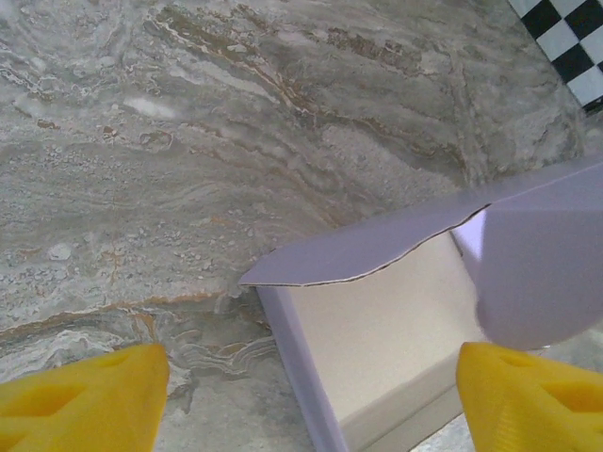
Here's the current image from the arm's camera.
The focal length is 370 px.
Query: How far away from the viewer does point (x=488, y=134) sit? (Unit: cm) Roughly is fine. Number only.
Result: 42
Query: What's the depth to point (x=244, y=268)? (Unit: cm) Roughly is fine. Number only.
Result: 25
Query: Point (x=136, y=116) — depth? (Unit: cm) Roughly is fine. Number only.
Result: 25
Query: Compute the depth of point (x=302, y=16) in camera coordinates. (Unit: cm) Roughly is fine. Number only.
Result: 35
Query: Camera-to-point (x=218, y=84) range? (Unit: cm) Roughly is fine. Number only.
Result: 29
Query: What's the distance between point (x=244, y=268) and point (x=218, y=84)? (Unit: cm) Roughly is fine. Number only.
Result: 15
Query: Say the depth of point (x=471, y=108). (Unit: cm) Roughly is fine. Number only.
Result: 42
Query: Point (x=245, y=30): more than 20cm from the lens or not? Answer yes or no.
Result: Yes
